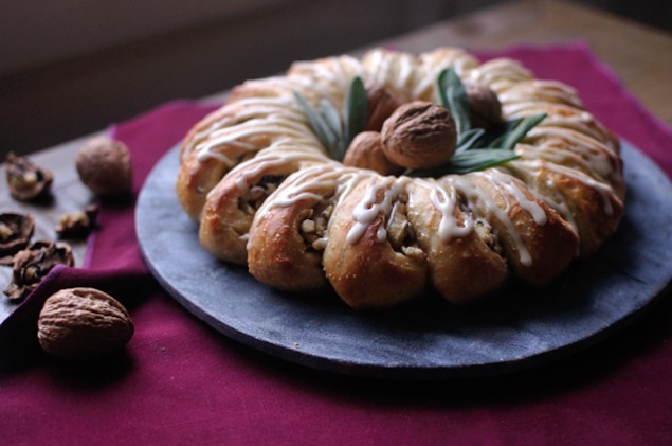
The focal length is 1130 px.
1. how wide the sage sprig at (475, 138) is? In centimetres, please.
6.9
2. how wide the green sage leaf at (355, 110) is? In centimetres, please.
1.3
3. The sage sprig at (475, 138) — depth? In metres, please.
0.636
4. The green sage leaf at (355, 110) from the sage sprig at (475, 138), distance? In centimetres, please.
7.2
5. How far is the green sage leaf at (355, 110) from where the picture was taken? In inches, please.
25.8
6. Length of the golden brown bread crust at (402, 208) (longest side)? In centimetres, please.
23.6
